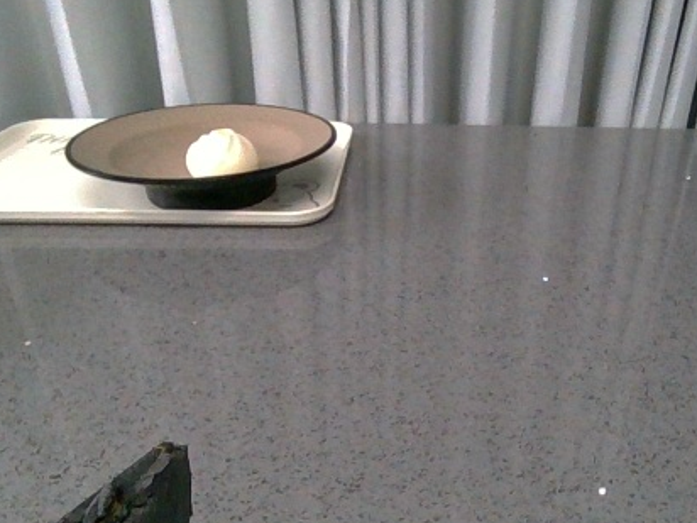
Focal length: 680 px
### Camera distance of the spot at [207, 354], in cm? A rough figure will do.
I'd say 39 centimeters.

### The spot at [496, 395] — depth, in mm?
344 millimeters from the camera.

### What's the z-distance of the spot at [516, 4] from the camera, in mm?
Roughly 775 millimeters from the viewpoint.

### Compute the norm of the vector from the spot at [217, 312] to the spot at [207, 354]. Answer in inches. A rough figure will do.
approx 2 inches

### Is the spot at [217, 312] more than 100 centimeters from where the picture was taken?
No.

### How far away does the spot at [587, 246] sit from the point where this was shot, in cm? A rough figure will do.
That's 50 centimeters.

